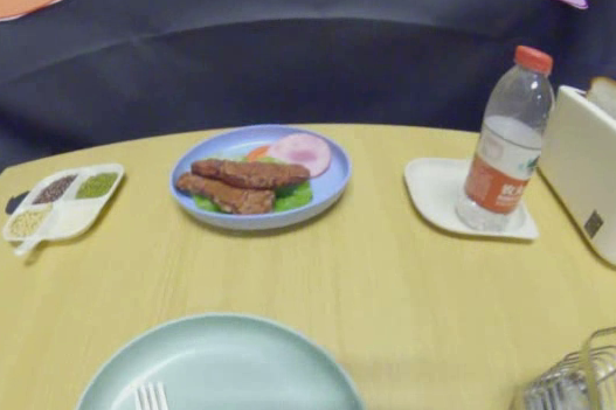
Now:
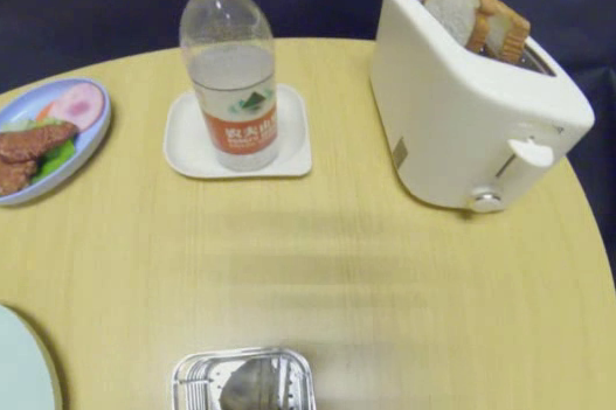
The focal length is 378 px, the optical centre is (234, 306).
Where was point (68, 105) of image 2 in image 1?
[288, 151]
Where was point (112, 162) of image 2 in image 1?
[355, 209]
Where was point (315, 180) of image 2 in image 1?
[538, 246]
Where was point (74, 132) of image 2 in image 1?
[307, 175]
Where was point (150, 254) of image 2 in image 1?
[429, 294]
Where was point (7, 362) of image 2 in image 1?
[253, 403]
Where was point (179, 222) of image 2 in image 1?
[447, 269]
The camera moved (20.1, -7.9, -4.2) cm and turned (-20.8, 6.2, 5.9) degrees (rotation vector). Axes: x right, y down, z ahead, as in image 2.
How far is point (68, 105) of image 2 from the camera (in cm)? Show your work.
Same point in image 1: (288, 151)
Lens distortion: too large to triangulate
Depth ≈ 36.3 cm
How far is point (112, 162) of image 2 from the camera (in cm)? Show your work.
Same point in image 1: (355, 209)
Lens distortion: too large to triangulate
Depth ≈ 35.4 cm
